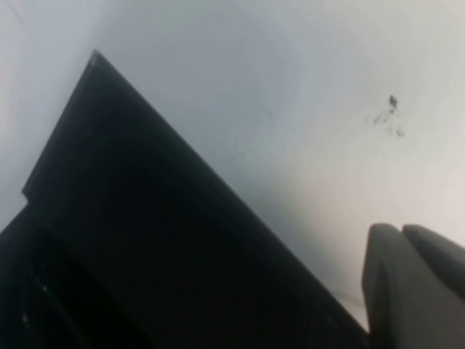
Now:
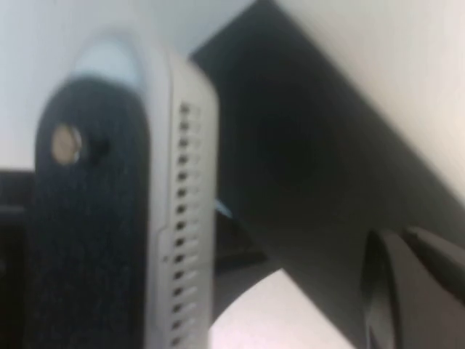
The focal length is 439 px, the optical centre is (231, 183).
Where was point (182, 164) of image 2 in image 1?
moved
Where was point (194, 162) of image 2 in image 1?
moved
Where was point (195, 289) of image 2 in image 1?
out of view
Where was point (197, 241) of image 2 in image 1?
out of view
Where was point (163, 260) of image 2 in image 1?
out of view
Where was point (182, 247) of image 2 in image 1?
out of view
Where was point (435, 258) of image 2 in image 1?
on the gripper
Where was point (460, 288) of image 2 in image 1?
on the gripper
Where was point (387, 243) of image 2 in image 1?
on the gripper
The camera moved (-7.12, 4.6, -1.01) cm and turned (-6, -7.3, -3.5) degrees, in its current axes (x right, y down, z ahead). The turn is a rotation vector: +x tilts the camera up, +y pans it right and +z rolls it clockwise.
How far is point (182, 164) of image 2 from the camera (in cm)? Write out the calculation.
Match in image 1: it moved, so can't triangulate
Estimated depth ≈ 9.0 cm
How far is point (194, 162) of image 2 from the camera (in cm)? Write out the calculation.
Match in image 1: it moved, so can't triangulate
Estimated depth ≈ 9.2 cm
